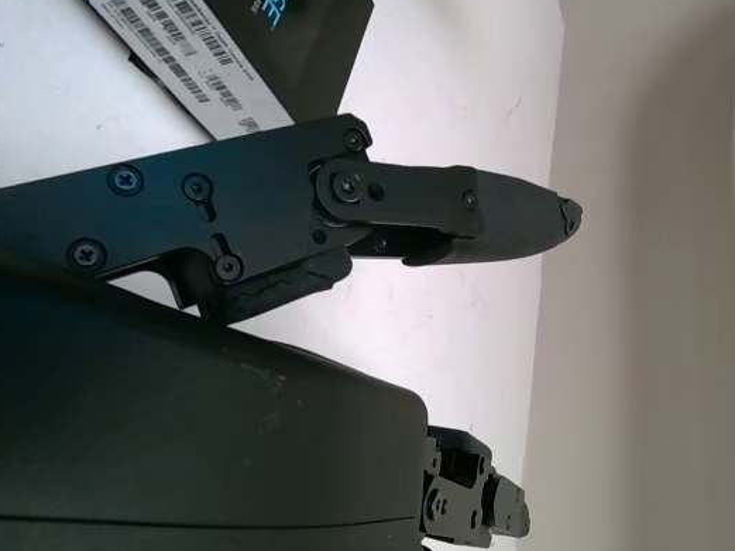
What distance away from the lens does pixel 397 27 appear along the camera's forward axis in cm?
38.0

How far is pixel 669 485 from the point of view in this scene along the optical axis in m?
0.65

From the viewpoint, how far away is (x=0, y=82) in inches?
6.13

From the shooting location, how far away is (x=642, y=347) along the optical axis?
2.367 ft

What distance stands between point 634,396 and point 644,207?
280 mm

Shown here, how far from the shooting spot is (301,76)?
0.694ft

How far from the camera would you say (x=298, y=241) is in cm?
8.2

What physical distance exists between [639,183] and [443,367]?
57.5 centimetres

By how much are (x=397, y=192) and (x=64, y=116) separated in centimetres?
13.2

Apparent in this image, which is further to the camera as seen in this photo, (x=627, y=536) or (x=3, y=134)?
(x=627, y=536)

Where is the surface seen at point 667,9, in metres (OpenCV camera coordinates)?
(0.511, -0.454, 0.901)

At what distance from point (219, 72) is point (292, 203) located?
12.9cm

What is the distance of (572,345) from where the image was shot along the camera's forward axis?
755 mm

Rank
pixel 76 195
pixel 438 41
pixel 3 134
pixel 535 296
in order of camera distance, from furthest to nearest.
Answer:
pixel 535 296
pixel 438 41
pixel 3 134
pixel 76 195

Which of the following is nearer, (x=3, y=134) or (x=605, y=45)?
(x=3, y=134)

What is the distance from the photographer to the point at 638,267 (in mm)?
764

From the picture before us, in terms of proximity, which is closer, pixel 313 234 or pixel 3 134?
pixel 313 234

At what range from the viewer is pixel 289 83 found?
20.5 centimetres

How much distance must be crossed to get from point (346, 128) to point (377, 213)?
0.050ft

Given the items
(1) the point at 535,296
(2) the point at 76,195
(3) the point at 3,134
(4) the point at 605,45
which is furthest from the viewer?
(4) the point at 605,45

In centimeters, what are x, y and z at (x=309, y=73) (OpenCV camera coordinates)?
(-2.3, -8.0, 21.7)

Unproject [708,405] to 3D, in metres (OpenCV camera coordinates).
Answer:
(0.417, 0.159, 0.663)

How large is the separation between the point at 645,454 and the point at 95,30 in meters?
0.72
